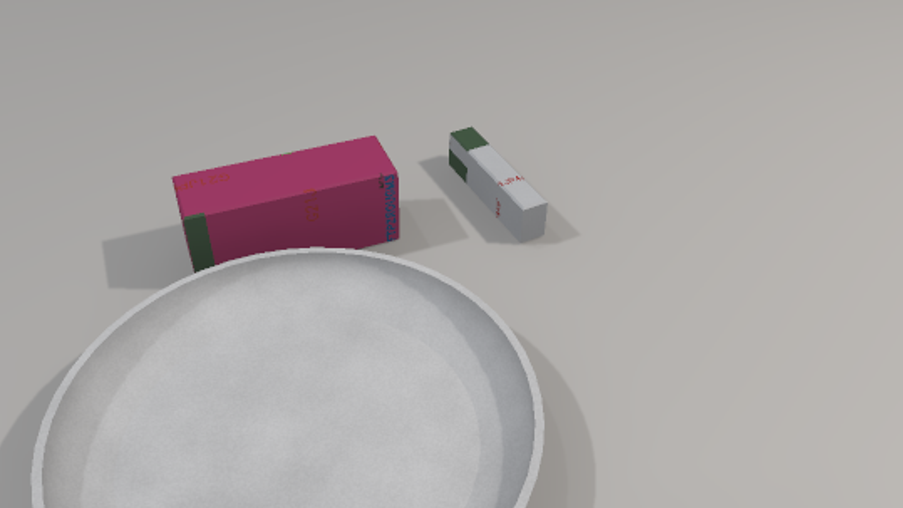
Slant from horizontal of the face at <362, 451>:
0 deg
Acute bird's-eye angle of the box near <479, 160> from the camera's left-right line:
62 deg
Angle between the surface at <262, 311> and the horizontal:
27 deg
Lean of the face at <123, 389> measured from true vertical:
59 deg
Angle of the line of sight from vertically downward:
49 deg
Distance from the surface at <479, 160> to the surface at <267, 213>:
8.8 cm
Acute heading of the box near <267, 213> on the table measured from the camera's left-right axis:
22 deg
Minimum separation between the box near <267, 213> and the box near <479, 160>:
3.6 cm
